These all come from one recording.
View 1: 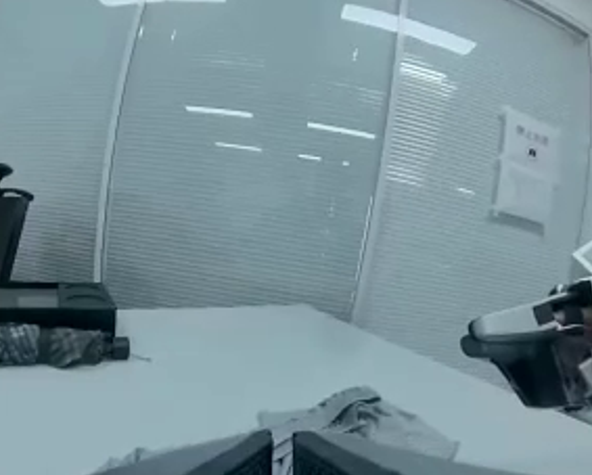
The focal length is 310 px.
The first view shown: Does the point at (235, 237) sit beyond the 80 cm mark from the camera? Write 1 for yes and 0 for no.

1

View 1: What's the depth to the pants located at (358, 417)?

42.1 cm

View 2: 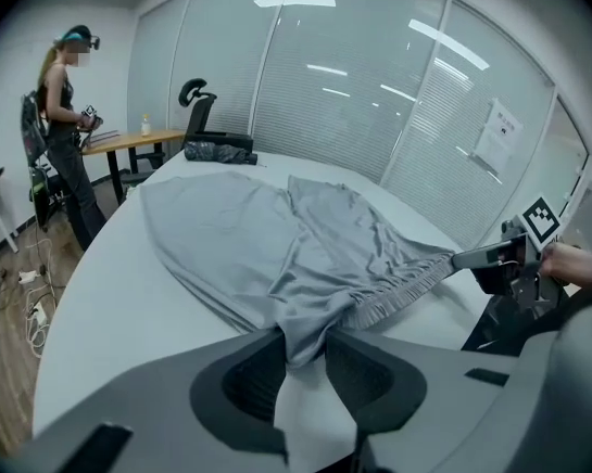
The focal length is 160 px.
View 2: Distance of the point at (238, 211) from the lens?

28.4 cm

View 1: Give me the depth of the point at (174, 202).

118.8 cm

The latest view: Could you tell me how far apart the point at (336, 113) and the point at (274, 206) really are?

104.8 cm

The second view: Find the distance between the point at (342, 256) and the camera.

24.6 cm

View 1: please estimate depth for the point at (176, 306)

120.6 cm

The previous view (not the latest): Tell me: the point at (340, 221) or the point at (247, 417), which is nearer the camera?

the point at (247, 417)

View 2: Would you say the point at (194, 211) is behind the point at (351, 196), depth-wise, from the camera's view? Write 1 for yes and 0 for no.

0

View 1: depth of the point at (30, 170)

113.2 cm

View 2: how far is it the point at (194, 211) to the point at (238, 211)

7.6 cm

